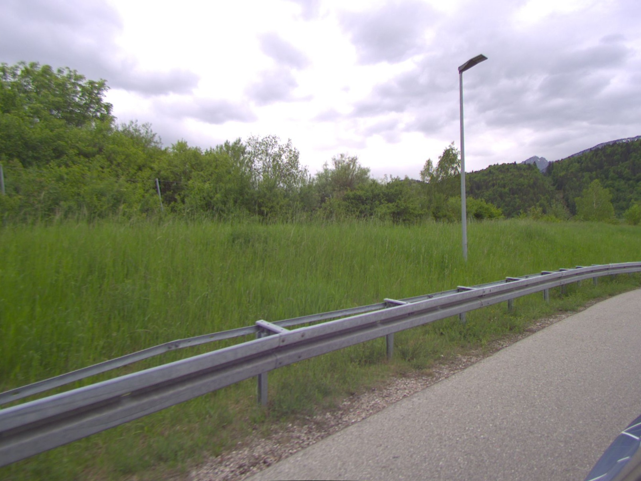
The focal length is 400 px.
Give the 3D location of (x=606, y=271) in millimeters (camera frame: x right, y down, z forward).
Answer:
(7986, 821, 11246)

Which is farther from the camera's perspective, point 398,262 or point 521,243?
point 521,243

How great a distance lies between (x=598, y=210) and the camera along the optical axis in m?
64.9

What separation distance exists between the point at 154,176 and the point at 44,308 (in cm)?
1180

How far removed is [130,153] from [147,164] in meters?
0.73

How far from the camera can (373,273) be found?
25.5 ft

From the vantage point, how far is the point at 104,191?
11.5 meters

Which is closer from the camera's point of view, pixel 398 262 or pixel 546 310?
pixel 546 310

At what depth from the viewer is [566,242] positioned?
58.4 feet

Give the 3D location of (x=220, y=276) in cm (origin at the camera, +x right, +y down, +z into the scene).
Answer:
(-155, 54, 618)

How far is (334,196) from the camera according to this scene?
1718 centimetres

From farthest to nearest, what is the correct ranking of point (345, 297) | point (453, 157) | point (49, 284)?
point (453, 157)
point (345, 297)
point (49, 284)

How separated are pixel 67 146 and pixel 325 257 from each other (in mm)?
11491

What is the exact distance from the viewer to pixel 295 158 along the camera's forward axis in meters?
18.8

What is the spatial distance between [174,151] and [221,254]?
11582 millimetres

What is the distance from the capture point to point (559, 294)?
393 inches

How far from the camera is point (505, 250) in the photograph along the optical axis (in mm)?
14391

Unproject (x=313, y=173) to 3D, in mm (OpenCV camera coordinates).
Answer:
(-405, -3608, 22291)

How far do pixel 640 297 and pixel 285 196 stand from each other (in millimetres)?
11512

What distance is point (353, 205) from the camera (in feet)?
62.4

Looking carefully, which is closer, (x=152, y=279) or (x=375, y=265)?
(x=152, y=279)

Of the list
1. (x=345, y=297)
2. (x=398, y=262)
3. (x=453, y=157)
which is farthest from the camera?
(x=453, y=157)

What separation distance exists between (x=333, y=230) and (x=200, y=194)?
521 cm
